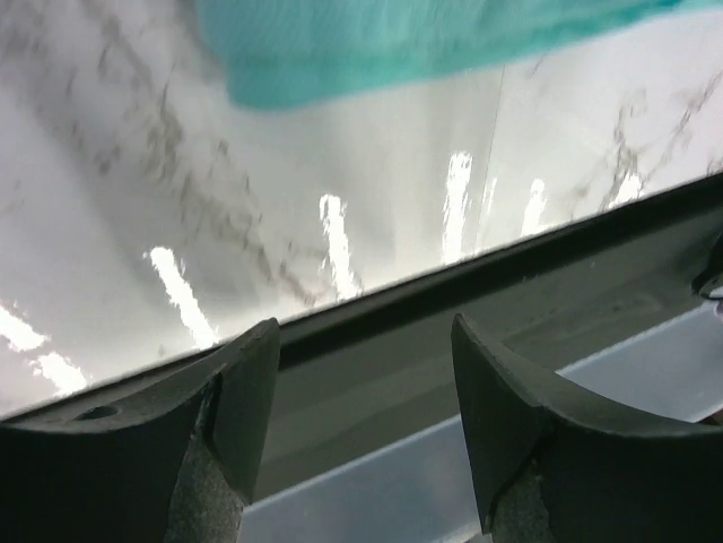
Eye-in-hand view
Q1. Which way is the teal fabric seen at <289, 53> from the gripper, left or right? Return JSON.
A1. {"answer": "left"}

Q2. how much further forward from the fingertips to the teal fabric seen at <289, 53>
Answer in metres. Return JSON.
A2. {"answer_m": 0.026}

